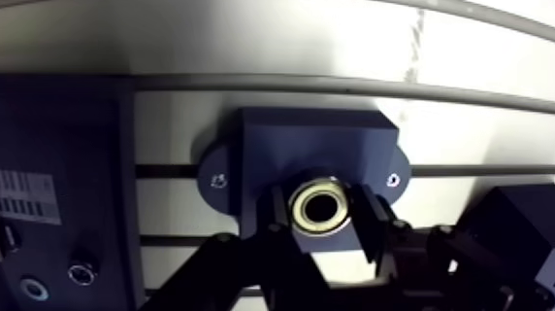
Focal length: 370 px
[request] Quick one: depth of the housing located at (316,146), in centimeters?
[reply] ~17 cm
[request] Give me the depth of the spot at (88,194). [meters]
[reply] ~0.19 m
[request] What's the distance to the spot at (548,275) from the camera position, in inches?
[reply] ~7 in
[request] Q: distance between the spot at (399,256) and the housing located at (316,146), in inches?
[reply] ~3 in
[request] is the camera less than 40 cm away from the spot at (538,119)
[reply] yep
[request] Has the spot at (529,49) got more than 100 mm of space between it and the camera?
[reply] yep
